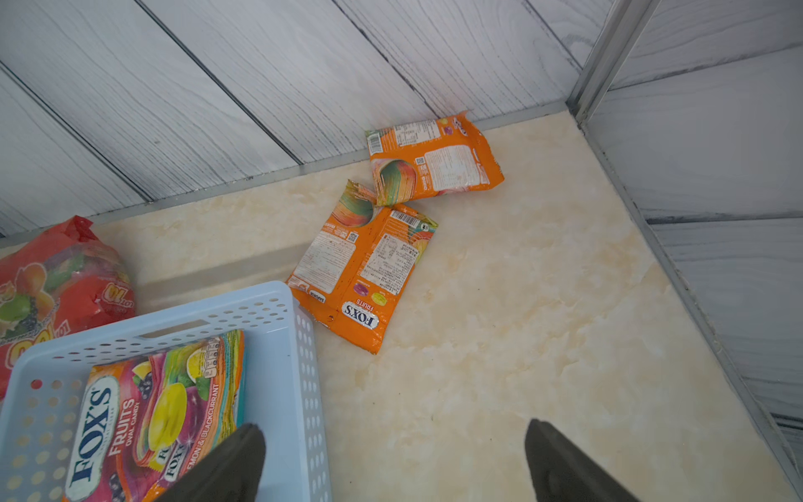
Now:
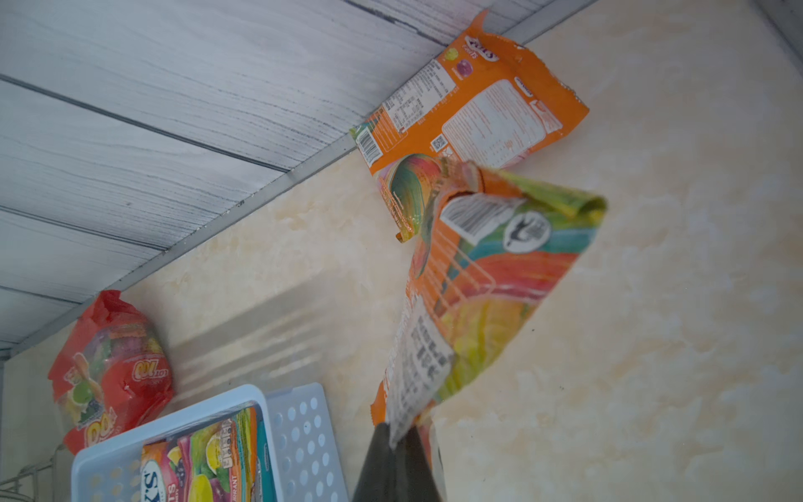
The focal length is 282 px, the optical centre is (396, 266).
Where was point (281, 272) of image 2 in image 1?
[283, 233]
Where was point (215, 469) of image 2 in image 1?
[195, 378]
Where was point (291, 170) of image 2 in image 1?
[304, 163]
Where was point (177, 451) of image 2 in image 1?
[146, 365]
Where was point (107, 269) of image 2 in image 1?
[71, 204]
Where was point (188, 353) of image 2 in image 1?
[162, 291]
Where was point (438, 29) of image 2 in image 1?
[437, 106]
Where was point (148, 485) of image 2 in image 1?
[95, 402]
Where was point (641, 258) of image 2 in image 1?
[536, 252]
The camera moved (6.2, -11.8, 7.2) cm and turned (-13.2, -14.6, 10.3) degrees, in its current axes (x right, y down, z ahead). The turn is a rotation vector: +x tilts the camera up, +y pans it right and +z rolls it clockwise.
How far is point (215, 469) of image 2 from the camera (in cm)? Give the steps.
In image 1: (195, 378)
Lens distortion: small, but non-square pixels can throw off triangulation
Estimated depth ~ 25.6 cm
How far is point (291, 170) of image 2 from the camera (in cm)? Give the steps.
In image 1: (304, 163)
Lens distortion: small
Corrected for the turn = (304, 163) rotated by (13.2, 14.6, -10.3) degrees = (350, 104)
Parallax in y = 104 - 170 = -66 px
Pixels from centre = 104 - 266 = -162 px
Depth = (focal length * move down - pixels from centre * move ahead) / parallax = (282 * (-11.8) - (-162) * 7.2) / (-66) = (-3327.6 - (-1166.4)) / (-66) = -2161.2 / (-66) = 32.7 cm
